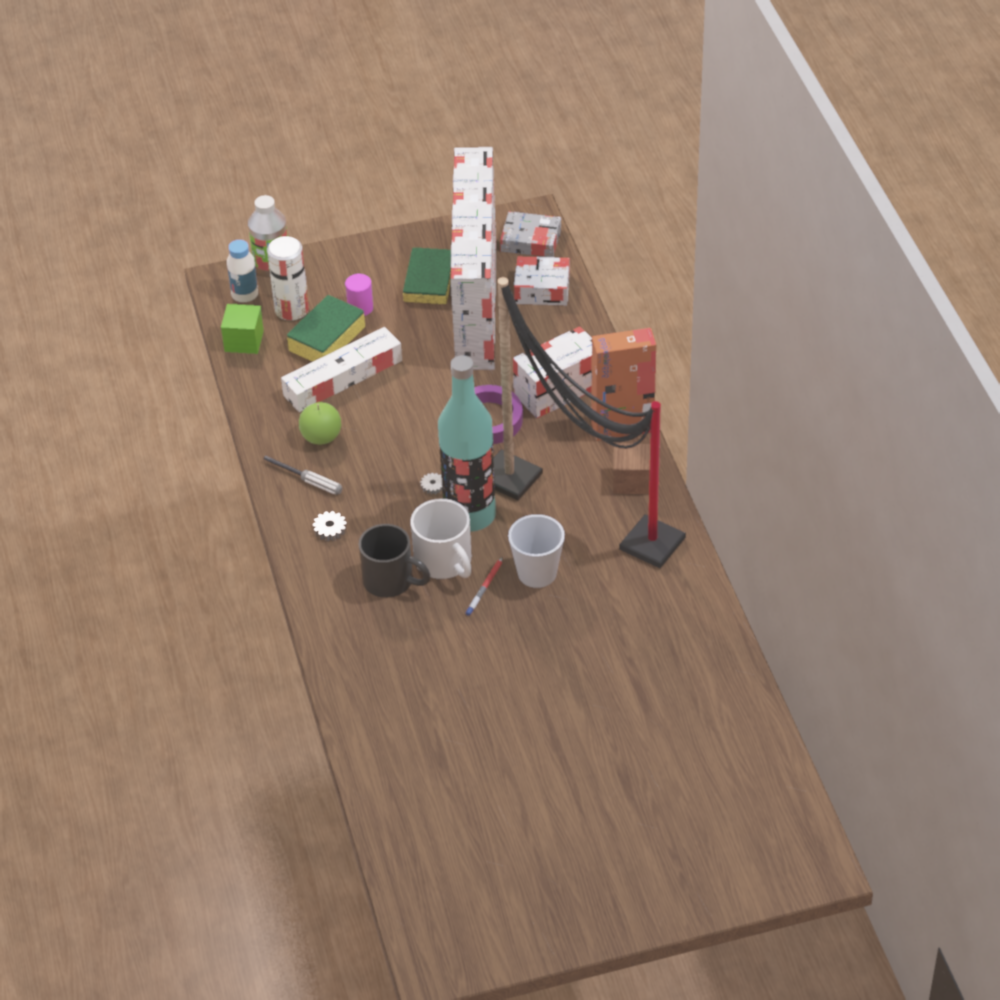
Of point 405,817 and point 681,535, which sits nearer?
point 405,817

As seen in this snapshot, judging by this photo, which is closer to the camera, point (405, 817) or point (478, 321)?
point (405, 817)

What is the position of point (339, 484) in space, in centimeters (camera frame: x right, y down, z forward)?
(-23.5, -2.3, 371.7)

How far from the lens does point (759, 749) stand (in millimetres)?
3384

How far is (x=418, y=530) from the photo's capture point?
362.1cm

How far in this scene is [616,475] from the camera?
12.071ft

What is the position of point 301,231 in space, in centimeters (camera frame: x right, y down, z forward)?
(-42.5, -57.6, 544.3)

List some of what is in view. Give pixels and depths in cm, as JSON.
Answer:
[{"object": "gear", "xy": [429, 486], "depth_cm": 371.8}, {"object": "block", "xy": [631, 469], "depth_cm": 366.9}]

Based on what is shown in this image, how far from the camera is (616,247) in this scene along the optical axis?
5.381 m

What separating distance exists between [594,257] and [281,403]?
5.373 feet

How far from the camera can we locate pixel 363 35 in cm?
591.1

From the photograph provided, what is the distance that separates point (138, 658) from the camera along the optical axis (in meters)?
4.645

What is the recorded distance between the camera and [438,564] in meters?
3.584

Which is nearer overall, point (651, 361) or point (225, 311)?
point (651, 361)

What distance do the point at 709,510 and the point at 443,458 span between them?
118.8cm

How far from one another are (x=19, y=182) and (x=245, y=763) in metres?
1.715

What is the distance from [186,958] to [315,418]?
101.7 centimetres

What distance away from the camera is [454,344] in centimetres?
385.5
